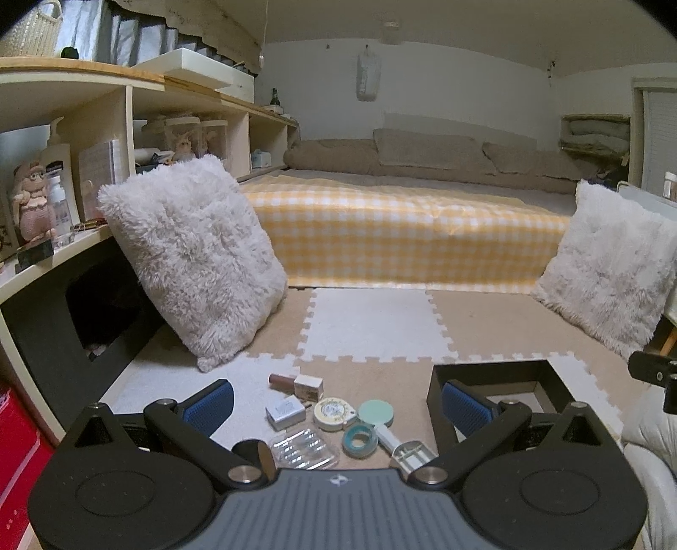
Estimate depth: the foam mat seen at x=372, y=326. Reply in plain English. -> Maybe 641 millimeters.
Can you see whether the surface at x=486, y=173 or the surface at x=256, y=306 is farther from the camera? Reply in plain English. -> It's the surface at x=486, y=173.
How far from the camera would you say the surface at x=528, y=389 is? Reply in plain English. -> Around 431 millimeters.
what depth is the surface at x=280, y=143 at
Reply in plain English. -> Its depth is about 1597 millimeters.
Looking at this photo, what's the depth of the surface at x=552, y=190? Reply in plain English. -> Somewhere near 1577 millimeters.
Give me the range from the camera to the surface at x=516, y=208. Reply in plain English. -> Approximately 730 millimeters.
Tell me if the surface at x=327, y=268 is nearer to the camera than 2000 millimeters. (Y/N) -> Y
